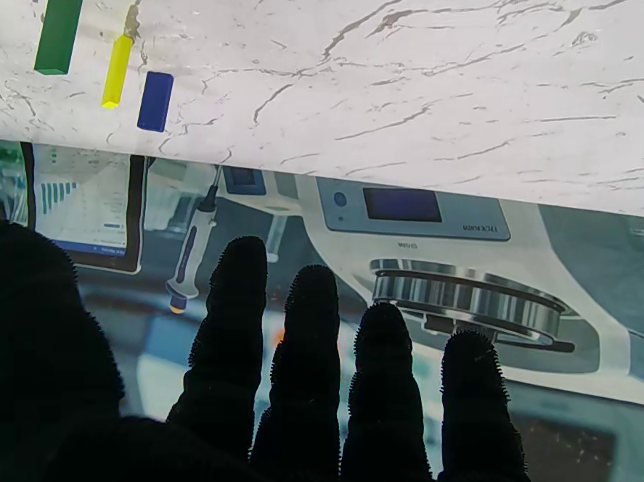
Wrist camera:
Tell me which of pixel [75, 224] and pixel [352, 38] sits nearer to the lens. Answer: pixel [352, 38]
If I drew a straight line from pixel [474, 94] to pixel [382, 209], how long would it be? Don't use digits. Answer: forty-eight centimetres
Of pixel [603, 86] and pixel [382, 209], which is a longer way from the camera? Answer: pixel [382, 209]
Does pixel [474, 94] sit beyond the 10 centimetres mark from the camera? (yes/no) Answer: yes
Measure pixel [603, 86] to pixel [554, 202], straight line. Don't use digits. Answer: twenty-nine centimetres
